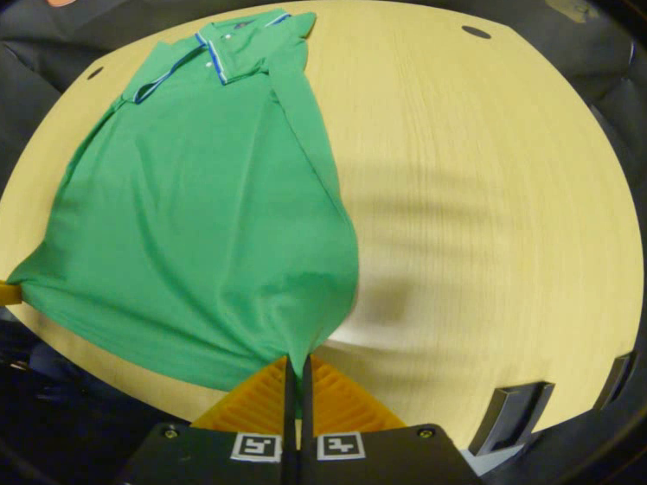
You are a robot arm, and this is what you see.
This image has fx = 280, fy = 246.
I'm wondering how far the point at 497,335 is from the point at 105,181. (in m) Around 0.401 metres, point to point.
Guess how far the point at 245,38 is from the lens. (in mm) The depth is 297 millimetres.
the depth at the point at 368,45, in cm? 26.7 centimetres from the camera.
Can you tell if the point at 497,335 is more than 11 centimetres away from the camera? Yes.
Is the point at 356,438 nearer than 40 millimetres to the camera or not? No.
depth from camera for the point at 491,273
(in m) 0.173 metres or so.
